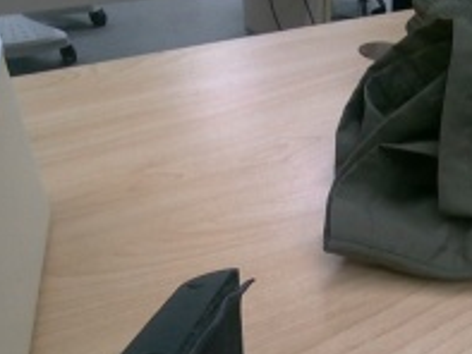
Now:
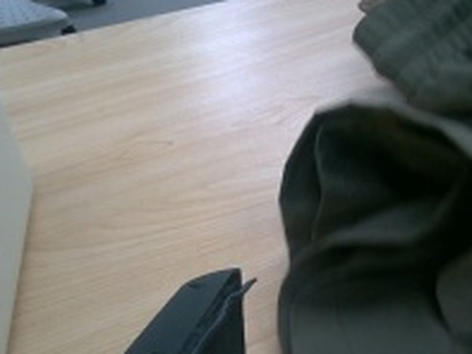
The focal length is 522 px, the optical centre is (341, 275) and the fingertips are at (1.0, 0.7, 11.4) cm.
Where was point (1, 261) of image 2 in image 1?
[22, 282]
